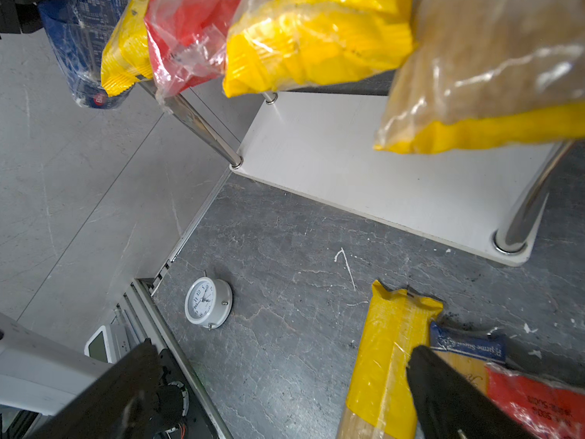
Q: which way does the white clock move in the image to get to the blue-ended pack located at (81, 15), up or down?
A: up
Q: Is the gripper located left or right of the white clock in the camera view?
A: right
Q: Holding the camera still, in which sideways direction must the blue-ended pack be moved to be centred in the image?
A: right
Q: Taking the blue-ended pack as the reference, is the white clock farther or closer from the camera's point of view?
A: farther
